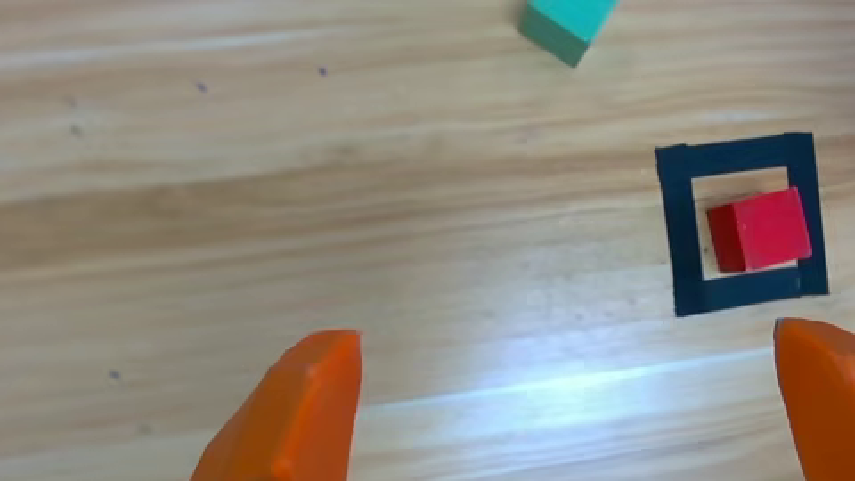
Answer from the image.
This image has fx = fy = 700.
The square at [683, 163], the red cube at [759, 234]: which is bigger in real life?
[a] the red cube
[b] the square
b

Which way, right or left, should the red cube at [759, 234] be shifted to be centred horizontally in the image?
[a] left
[b] right
a

